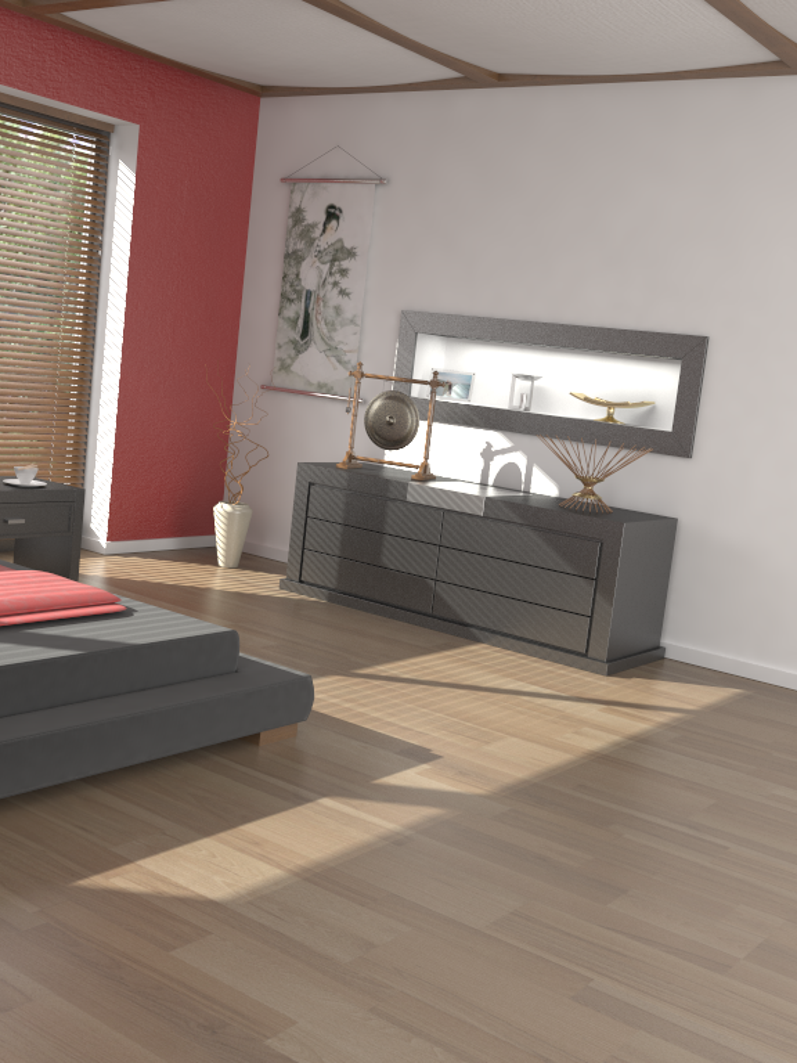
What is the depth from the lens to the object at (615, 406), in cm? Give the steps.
Opposite edges: (570, 395), (654, 404)
Real span parallel to the image plane ≈ 37.7 cm
Span in pixels = √((654 - 570)² + (404 - 395)²) = 84 px
Focal length ≈ 1230 px
Distance from the camera = focal length · real span / span in pixels = 1230 · 37.7 / 84 = 552.0 cm
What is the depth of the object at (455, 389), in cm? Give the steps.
Opposite edges: (437, 376), (473, 376)
Real span parallel to the image plane ≈ 17.7 cm
Span in pixels = 473 - 437 = 36 px
Distance from the camera = focal length · real span / span in pixels = 1230 · 17.7 / 36 = 604.8 cm
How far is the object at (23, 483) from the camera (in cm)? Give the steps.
Opposite edges: (2, 482), (48, 484)
Real span parallel to the image plane ≈ 19.4 cm
Span in pixels = √((48 - 2)² + (484 - 482)²) = 46 px
Distance from the camera = focal length · real span / span in pixels = 1230 · 19.4 / 46 = 518.7 cm
